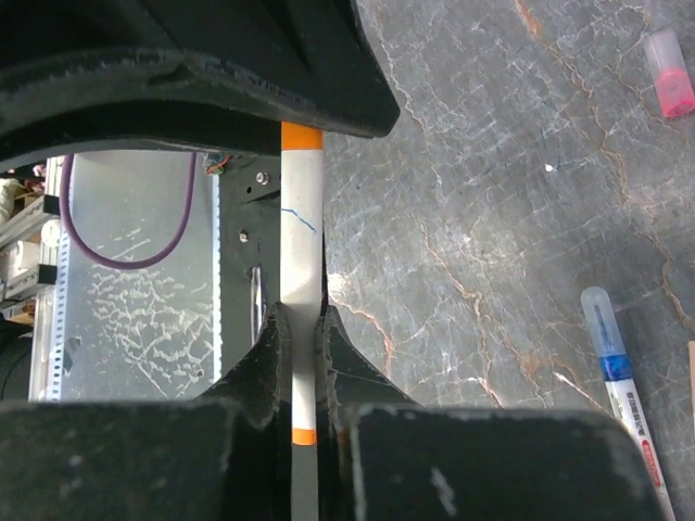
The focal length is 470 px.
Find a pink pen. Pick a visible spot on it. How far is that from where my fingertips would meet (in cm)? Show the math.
Where the fingertips would meet: at (307, 315), depth ≈ 15.0 cm
Pink pen: at (661, 46), depth ≈ 21.7 cm
Ahead = object depth − fingertip depth = 21.7 − 15.0 = 6.7 cm
Right of the fingertips ≈ 16.5 cm
Down from the fingertips ≈ -11.8 cm
Total distance = √(ahead² + right² + down²) = √(6.7² + 16.5² + (-11.8)²) = 21.4 cm
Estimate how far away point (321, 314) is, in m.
0.13
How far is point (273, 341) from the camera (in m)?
0.11
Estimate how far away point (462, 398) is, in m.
0.27
